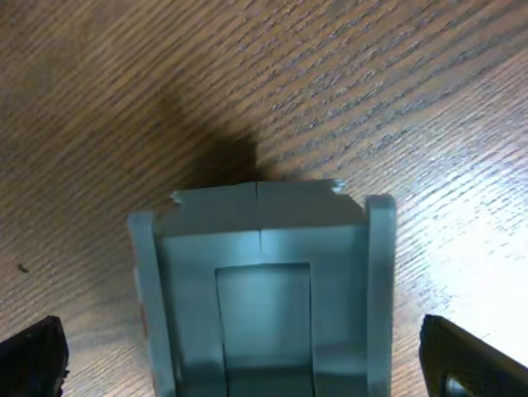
To line the gripper up with the little truck at column 260, row 296, it should move 5mm to the right and 25mm up.
The picture puts the little truck at column 260, row 296 at a depth of 71mm.
